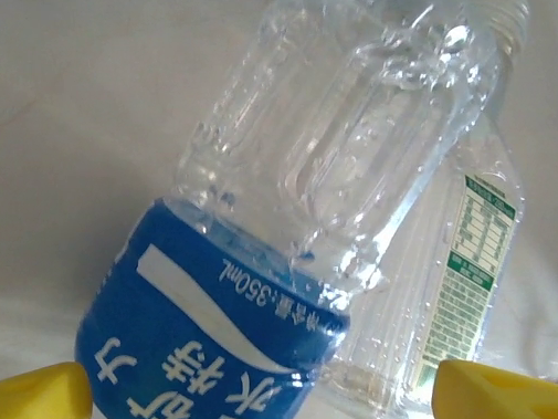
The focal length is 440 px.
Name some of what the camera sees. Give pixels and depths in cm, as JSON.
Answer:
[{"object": "green-label bottle", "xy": [469, 279], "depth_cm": 14.0}]

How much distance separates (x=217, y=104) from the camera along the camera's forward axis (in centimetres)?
15.2

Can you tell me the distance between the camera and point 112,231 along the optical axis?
0.14m

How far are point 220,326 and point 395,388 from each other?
0.221ft

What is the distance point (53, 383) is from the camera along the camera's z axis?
0.08 meters

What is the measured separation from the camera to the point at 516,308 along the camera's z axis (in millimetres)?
272

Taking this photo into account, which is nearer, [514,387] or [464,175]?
[514,387]

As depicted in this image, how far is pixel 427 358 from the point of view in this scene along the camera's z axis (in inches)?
5.12

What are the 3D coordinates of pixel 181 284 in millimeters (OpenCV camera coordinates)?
(-19, 15, 84)

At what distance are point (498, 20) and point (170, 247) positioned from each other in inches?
9.05

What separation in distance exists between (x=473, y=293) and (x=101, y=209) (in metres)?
0.12

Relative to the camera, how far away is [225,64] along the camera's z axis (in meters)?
0.15

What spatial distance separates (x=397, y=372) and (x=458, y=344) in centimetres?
2.5

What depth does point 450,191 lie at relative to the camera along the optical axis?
136 millimetres

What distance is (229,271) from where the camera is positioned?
0.09 m

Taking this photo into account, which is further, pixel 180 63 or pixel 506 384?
pixel 180 63

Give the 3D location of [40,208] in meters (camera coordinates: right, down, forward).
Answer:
(-0.071, 0.000, 0.124)
